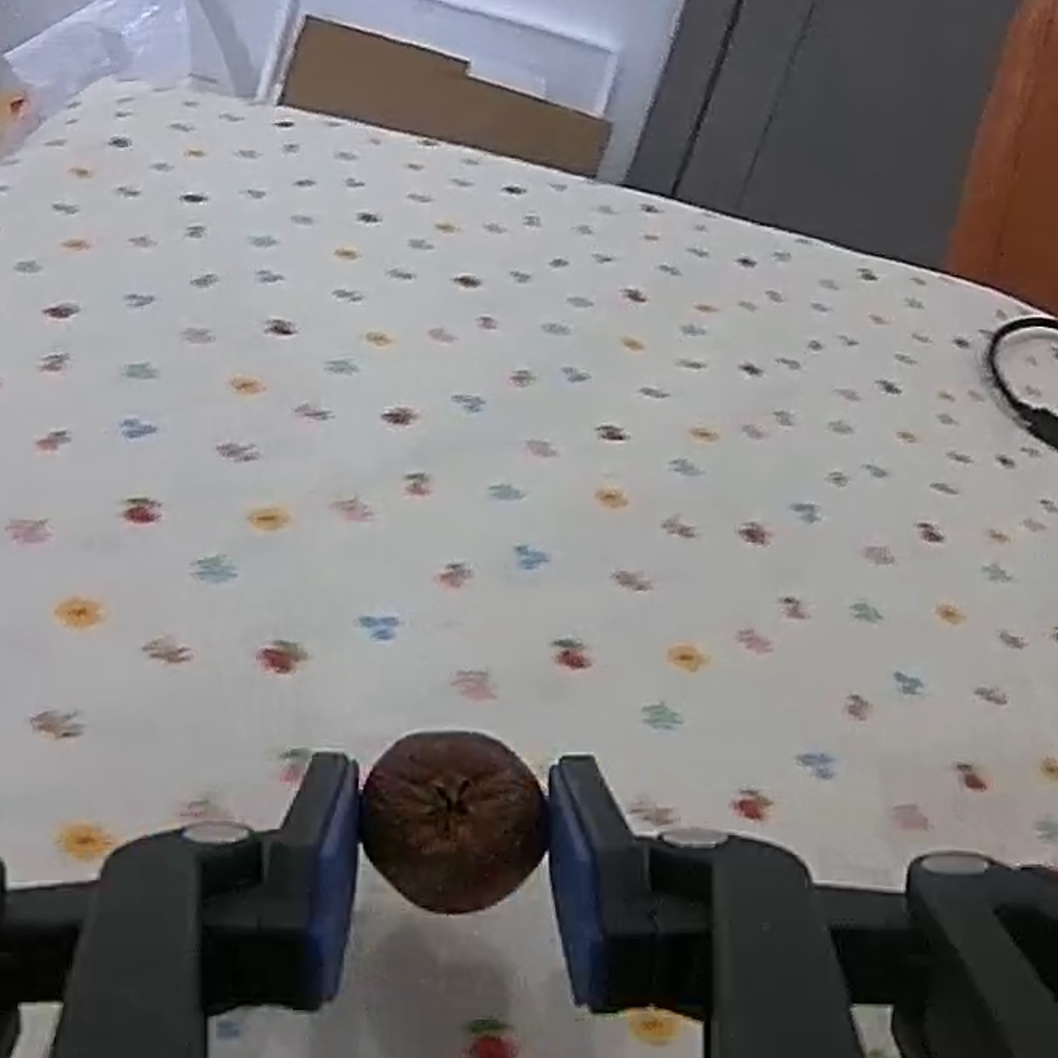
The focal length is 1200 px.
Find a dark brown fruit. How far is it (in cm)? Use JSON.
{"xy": [450, 831], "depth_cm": 13.4}
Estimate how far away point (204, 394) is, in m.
0.265
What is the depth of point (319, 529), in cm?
23.7
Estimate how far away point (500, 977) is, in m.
0.164
